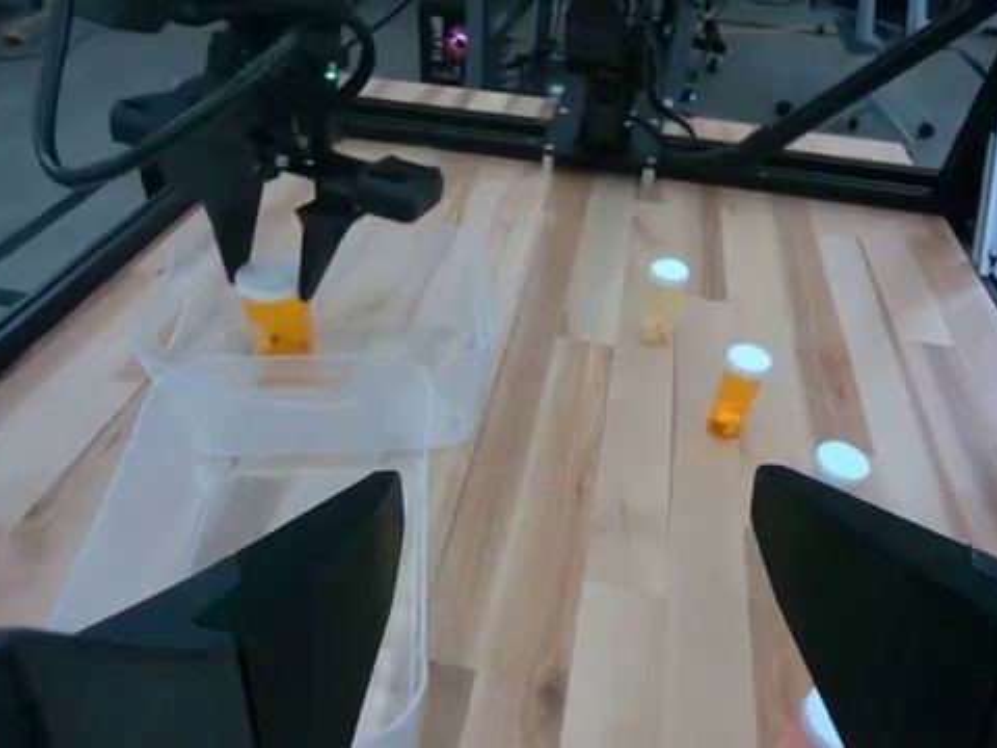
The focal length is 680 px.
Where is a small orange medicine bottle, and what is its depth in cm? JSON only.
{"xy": [279, 318], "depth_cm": 42.5}
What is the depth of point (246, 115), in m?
0.329
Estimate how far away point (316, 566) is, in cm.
7.3
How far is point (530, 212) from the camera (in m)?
0.656
